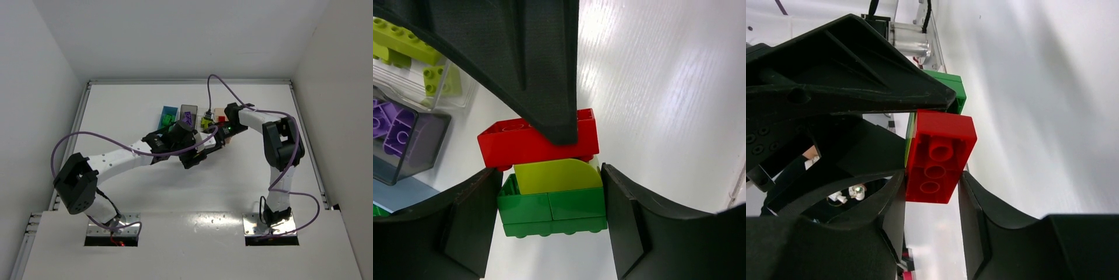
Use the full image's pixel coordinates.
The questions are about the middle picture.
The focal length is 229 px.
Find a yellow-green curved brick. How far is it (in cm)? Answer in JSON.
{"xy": [556, 176], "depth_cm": 12.2}
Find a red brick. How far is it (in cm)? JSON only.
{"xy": [507, 145], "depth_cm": 11.9}
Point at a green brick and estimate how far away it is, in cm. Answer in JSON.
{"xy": [554, 210], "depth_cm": 12.8}
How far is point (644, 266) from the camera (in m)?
0.075
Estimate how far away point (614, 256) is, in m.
0.115
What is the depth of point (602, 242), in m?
0.268
